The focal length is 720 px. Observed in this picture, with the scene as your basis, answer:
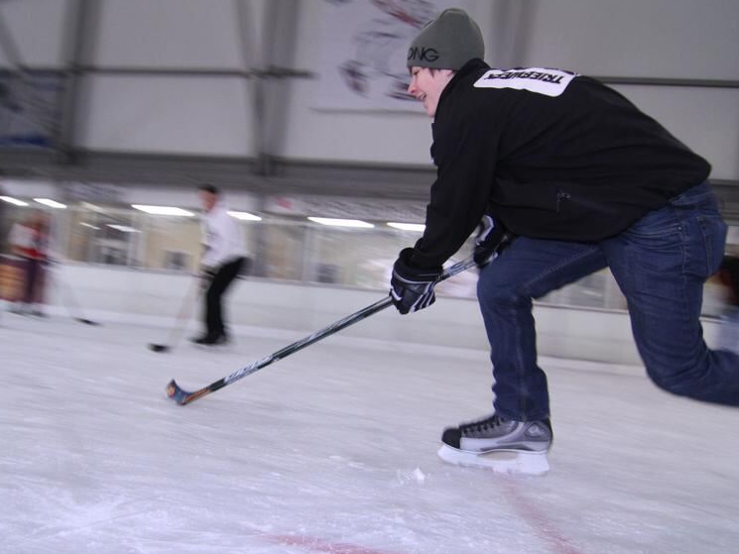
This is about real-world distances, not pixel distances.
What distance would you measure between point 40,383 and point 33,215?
231 inches

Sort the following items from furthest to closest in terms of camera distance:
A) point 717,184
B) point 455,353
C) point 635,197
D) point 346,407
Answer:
point 717,184 > point 455,353 > point 346,407 > point 635,197

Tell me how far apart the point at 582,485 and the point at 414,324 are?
21.2ft

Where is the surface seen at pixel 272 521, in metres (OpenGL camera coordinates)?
(-0.17, -0.44, -1.27)

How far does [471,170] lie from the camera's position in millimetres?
1542

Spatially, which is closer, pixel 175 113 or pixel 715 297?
pixel 715 297

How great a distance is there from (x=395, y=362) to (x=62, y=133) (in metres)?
8.26

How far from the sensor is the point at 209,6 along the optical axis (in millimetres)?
11072

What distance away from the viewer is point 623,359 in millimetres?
7949

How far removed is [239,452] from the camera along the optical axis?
5.94 ft

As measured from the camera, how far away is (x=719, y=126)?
31.8 ft

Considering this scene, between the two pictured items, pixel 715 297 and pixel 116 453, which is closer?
pixel 116 453

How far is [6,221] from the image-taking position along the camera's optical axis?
535 centimetres

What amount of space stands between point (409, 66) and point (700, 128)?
9.16m

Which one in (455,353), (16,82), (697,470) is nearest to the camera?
(697,470)

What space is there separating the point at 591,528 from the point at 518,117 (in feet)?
2.77

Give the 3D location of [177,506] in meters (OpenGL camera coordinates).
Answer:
(-0.35, -0.42, -1.29)

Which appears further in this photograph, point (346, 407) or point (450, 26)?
point (346, 407)

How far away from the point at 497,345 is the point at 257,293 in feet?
22.5

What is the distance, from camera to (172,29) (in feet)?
36.8

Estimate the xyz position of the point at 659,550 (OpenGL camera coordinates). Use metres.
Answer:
(0.52, -0.49, -1.32)

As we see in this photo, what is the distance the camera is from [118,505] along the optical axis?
1.27 m

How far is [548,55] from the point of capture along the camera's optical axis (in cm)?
992
